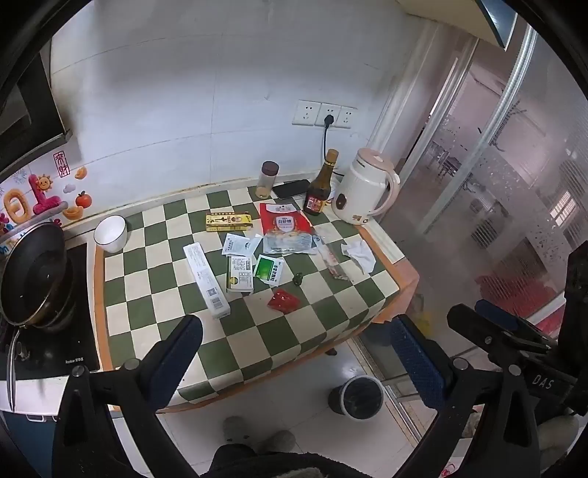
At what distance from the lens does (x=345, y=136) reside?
0.822m

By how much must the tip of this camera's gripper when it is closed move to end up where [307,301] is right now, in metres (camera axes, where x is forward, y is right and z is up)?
(0.397, 0.035, -0.086)

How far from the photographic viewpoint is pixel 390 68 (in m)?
0.617

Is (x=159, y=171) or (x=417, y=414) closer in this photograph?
(x=159, y=171)

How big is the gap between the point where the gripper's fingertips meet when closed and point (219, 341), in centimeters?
36.1

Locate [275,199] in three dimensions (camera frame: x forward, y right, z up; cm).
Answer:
(75.0, -6.1, 17.6)

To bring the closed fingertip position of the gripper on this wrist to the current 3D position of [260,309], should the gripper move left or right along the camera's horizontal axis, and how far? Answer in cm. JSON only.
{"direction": "left", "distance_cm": 7.4}

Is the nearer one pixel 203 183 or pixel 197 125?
pixel 197 125

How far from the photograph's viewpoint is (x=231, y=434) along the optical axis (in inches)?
30.69

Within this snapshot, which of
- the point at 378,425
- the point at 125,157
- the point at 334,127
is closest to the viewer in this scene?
the point at 125,157

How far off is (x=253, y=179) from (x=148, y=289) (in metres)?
0.515

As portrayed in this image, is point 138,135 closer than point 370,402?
Yes

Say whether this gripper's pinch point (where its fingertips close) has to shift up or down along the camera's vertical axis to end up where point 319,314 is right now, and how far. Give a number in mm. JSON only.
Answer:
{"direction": "down", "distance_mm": 115}

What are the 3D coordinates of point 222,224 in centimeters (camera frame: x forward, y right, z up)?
(62.4, -20.2, 7.7)

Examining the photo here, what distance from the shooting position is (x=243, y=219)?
0.654 metres

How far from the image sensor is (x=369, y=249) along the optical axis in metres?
0.684

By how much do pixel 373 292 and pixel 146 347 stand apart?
0.586 metres

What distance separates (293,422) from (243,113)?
1333 mm

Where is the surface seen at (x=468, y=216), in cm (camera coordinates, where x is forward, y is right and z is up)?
(64.4, 65.1, 12.7)

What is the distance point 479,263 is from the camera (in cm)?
63.1

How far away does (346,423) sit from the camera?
0.932 metres

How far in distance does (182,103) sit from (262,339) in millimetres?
642

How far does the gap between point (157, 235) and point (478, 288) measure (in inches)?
44.18

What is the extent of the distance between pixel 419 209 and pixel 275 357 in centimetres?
80.2

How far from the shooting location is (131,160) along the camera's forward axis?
50.6 cm

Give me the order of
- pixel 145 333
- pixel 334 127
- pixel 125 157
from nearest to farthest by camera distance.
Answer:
1. pixel 145 333
2. pixel 125 157
3. pixel 334 127

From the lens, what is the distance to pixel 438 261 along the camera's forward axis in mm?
796
